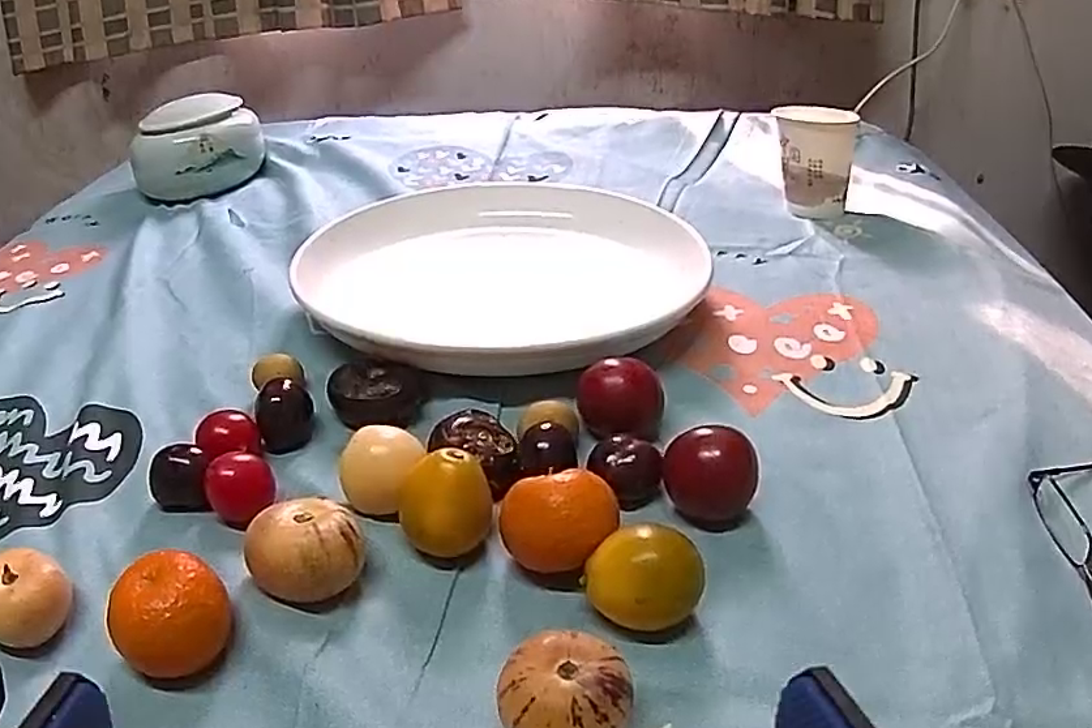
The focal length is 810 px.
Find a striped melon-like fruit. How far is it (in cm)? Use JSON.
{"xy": [566, 696], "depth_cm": 22.5}
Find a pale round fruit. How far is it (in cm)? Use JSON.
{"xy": [18, 598], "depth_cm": 28.1}
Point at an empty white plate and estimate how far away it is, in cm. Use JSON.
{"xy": [501, 278], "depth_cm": 51.2}
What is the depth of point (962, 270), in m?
0.465
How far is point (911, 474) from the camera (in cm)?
32.5
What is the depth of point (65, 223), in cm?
70.4
